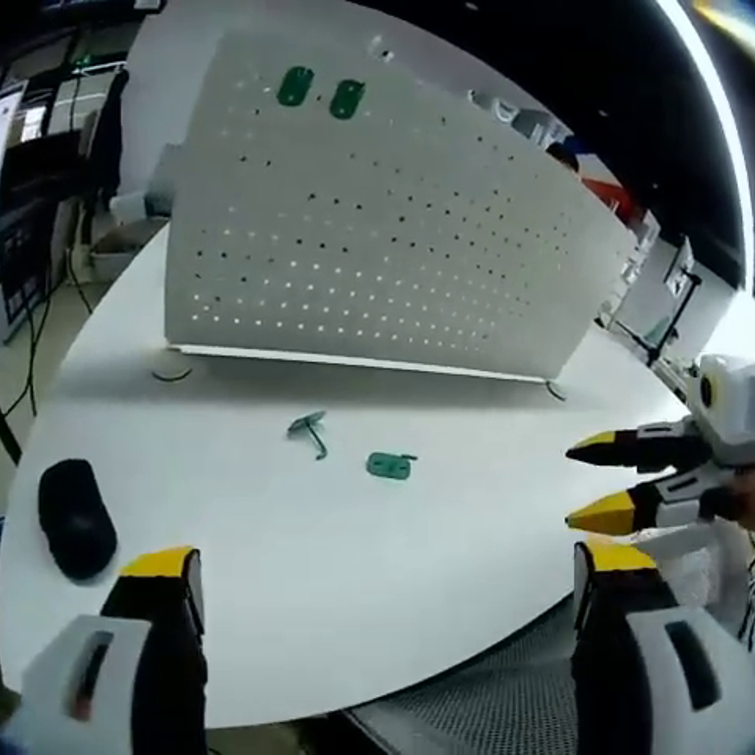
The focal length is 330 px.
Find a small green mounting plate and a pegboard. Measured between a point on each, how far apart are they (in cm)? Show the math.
Small green mounting plate: at (383, 464), depth ≈ 32.3 cm
Pegboard: at (401, 232), depth ≈ 34.6 cm
Offset across the image ≈ 25.5 cm
Depth offset = 34.6 − 32.3 = 2.3 cm
Straight-line distance = √(offset across the image² + depth offset²) = √(25.5² + 2.3²) = 25.6 cm
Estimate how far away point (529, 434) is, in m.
0.474
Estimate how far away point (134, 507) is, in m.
0.196
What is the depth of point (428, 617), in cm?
21.9
